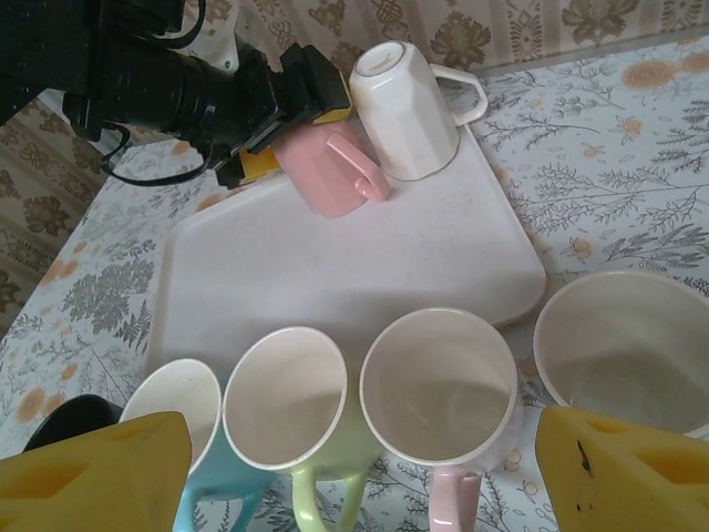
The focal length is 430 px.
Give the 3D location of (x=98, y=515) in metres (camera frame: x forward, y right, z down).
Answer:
(0.062, -0.038, 0.037)

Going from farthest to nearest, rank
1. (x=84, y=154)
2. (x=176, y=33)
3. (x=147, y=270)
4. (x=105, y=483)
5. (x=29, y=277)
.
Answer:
1. (x=84, y=154)
2. (x=29, y=277)
3. (x=147, y=270)
4. (x=176, y=33)
5. (x=105, y=483)

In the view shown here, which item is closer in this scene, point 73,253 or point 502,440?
point 502,440

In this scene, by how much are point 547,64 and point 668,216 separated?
0.233 metres

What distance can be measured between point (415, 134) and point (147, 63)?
22.1 centimetres

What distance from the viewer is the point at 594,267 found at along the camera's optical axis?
0.321 metres

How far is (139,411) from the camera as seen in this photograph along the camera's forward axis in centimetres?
29.0

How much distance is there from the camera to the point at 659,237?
0.313 meters

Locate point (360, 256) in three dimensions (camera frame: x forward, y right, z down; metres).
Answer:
(0.410, 0.003, -0.009)

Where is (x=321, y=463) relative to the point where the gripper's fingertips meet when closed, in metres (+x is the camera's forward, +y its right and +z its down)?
(0.140, -0.021, 0.072)

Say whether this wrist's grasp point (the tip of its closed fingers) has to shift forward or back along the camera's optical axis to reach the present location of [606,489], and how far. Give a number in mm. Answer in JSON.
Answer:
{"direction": "back", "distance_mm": 23}

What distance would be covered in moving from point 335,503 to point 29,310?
0.543 meters

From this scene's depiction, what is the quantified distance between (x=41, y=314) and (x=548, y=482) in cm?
68.1

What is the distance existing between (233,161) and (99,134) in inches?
5.43

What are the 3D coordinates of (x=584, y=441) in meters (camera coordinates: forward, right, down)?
(0.076, 0.040, 0.031)

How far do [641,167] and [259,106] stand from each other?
309 millimetres

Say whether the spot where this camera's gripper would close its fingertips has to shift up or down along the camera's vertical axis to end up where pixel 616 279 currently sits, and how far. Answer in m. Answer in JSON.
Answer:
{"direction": "up", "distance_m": 0.029}

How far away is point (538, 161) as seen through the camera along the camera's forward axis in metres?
0.393

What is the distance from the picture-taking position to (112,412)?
298mm

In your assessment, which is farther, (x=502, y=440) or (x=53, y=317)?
(x=53, y=317)

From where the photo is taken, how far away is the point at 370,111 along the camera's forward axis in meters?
0.378

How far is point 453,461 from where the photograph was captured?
192mm

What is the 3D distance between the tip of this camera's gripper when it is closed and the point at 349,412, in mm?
148

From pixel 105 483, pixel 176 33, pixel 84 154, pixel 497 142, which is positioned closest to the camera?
pixel 105 483

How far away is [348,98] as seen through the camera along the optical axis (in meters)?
0.357

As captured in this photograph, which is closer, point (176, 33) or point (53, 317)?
point (176, 33)

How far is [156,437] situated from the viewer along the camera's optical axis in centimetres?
7.9
